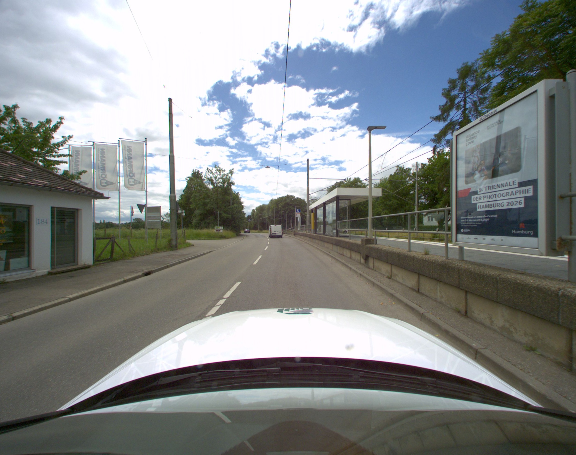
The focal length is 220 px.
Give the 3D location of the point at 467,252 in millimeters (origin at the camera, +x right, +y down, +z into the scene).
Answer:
(3738, 564, 4595)

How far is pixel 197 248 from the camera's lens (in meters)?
15.7

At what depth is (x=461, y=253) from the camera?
4.50 meters

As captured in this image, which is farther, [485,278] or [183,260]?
[183,260]

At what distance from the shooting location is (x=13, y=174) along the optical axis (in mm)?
6120

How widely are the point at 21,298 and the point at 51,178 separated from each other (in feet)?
15.5

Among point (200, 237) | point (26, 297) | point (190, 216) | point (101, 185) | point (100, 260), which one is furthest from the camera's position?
point (190, 216)

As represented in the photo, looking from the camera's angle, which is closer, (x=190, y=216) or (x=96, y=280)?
(x=96, y=280)

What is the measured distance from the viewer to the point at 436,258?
395cm

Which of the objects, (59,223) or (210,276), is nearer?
(210,276)

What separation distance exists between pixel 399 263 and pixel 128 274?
27.0 feet

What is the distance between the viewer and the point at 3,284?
565 centimetres

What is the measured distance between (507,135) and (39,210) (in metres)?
11.1

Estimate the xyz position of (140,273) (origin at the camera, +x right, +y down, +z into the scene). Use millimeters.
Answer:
(-5223, 1619, 7443)

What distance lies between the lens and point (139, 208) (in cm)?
1743

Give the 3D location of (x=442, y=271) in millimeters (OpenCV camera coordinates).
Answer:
(2513, 744, 3607)

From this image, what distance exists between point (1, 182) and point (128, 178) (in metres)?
8.84

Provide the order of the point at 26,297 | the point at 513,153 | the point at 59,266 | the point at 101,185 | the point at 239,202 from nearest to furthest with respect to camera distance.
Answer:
the point at 513,153 → the point at 26,297 → the point at 59,266 → the point at 101,185 → the point at 239,202

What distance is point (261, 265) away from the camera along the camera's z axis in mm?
8945

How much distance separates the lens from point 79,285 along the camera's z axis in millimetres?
5819

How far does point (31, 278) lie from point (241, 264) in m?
6.23

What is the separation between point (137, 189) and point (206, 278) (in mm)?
10822

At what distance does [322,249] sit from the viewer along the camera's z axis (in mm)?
13392
